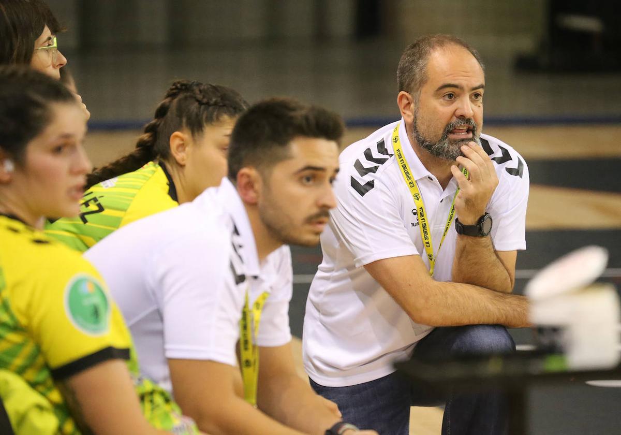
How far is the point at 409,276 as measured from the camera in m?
6.03

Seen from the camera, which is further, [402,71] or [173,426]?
[402,71]

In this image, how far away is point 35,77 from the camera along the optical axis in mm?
3906

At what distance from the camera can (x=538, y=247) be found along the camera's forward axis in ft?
44.5

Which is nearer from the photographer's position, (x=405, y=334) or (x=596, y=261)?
(x=596, y=261)

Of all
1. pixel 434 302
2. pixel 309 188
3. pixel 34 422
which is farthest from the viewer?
pixel 434 302

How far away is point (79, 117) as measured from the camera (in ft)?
13.1

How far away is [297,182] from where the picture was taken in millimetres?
4414

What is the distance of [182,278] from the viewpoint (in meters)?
4.09

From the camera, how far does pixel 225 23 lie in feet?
131

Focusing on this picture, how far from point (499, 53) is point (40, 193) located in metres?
32.8

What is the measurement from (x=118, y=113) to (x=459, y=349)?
17979 millimetres

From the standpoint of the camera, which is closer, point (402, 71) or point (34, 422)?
point (34, 422)

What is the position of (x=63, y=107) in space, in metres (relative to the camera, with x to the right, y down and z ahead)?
(-0.52, -0.23, 3.89)

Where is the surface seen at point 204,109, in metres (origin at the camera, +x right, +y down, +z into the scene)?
(-0.35, -0.35, 6.08)

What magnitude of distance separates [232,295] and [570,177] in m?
13.8

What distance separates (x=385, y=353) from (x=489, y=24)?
32.0 meters

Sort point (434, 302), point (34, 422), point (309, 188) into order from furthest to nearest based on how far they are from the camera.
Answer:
point (434, 302), point (309, 188), point (34, 422)

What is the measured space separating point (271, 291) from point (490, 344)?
1.36 metres

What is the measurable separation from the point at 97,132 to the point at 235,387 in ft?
58.8

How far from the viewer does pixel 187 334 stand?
13.2ft

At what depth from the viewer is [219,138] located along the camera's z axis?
603cm

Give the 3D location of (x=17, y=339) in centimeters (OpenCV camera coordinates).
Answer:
(-57, 24, 360)
